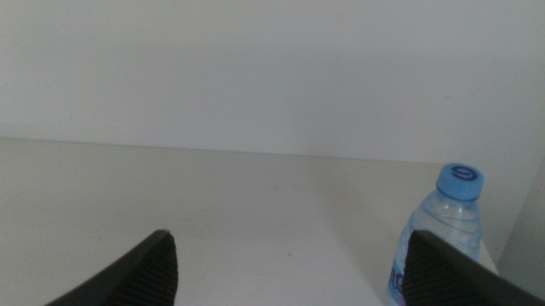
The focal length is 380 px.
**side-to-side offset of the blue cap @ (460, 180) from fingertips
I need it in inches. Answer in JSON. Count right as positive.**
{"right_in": 5.1}

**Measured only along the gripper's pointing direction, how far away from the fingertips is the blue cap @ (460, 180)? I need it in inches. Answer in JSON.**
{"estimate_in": 6.3}

